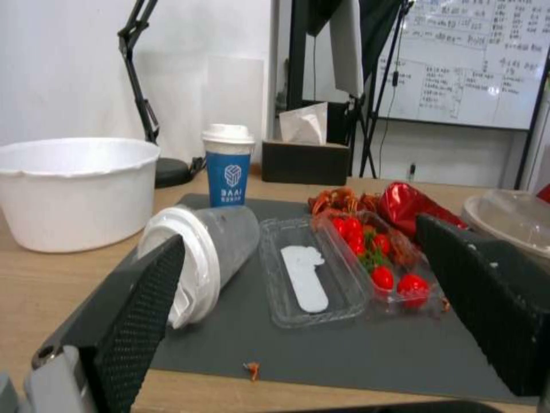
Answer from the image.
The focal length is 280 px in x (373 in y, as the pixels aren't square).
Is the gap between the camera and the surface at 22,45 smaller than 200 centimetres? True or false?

True

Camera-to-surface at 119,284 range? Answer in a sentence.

The surface at 119,284 sits 8.2 centimetres from the camera.

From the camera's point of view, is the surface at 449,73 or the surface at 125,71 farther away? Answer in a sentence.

Depth comparison of the surface at 125,71 and the surface at 449,73: the farther is the surface at 449,73.

